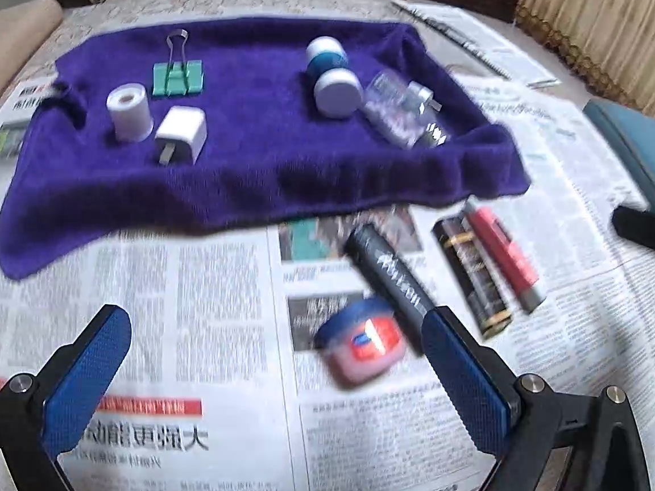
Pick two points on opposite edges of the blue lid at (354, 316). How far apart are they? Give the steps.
Real size ≈ 3.8 cm
Edges: (314, 337), (387, 301)
Apparent size = √((387 − 314)² + (337 − 301)²) = 81 px
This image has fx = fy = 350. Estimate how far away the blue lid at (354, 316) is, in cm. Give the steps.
Depth = focal length × real size / apparent size = 350 × 3.8 / 81 = 16.4 cm
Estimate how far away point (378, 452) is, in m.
0.129
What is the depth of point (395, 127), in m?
0.239
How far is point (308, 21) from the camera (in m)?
0.319
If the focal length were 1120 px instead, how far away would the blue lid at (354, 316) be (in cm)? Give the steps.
Depth = focal length × real size / apparent size = 1120 × 3.8 / 81 = 52.5 cm
